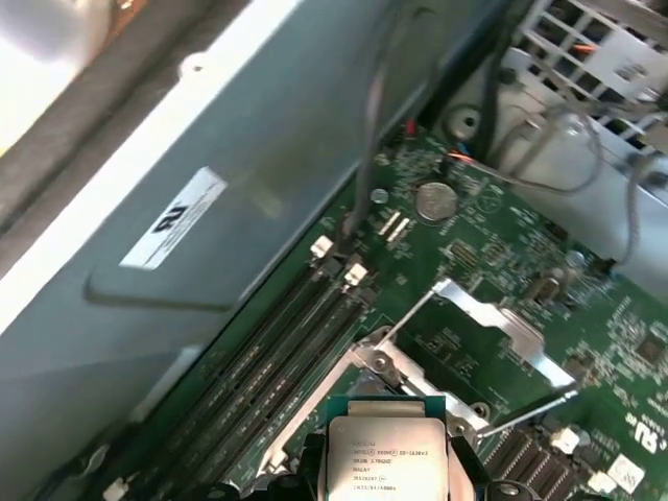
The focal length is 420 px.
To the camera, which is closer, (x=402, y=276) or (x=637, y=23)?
(x=637, y=23)

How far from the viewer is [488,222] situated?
207 millimetres

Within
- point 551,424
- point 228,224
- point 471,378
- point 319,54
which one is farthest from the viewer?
point 471,378

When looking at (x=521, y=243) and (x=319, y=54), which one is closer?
(x=319, y=54)

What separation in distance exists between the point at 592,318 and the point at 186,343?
18.9 cm

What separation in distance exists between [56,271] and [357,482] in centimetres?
12.6

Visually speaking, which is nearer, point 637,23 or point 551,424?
point 637,23

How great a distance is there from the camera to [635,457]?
0.187 metres

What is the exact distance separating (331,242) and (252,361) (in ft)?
0.227

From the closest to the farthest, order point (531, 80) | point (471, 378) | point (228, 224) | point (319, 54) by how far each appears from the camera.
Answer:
1. point (319, 54)
2. point (228, 224)
3. point (471, 378)
4. point (531, 80)

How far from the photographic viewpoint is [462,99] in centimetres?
23.5

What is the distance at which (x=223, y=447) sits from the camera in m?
0.196

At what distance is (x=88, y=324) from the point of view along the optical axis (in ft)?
0.335

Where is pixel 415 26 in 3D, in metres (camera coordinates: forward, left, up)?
(0.152, -0.030, 0.084)

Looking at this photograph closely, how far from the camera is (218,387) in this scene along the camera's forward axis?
20.1 cm

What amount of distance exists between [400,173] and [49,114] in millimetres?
171

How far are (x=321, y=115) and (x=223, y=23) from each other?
0.233ft

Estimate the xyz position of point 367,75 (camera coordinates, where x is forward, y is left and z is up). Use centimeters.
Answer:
(14.2, -1.2, 6.1)

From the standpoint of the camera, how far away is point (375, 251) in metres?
0.208

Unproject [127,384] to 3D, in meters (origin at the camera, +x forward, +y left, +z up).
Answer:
(0.160, 0.080, -0.050)

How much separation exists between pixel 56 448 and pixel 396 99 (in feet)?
0.645

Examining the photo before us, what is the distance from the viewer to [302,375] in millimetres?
196

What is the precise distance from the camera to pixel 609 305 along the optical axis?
0.649 ft
